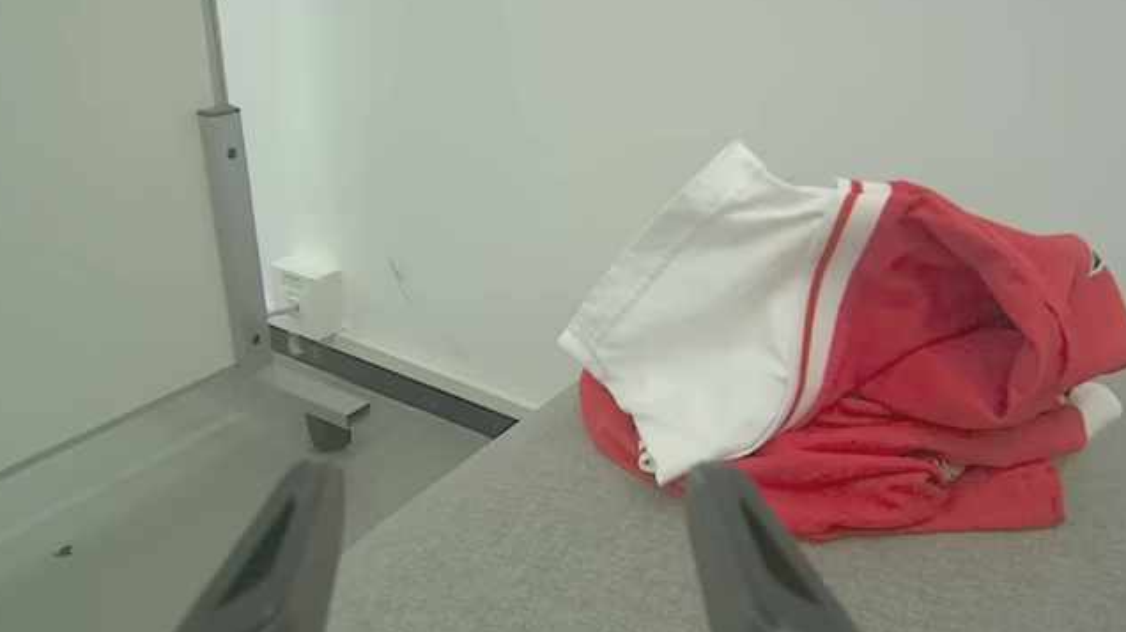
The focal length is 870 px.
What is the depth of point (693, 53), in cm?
74.4
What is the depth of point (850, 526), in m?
0.34
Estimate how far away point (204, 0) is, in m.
0.86
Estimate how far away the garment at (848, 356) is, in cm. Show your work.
Physical span: about 21.0 cm
Opposite edges: (605, 277), (1090, 435)
Span in pixels = sqrt((1090 - 605)^2 + (435 - 277)^2) = 510 px
Depth = focal length * physical span / span in pixels = 870 * 21.0 / 510 = 35.8 cm
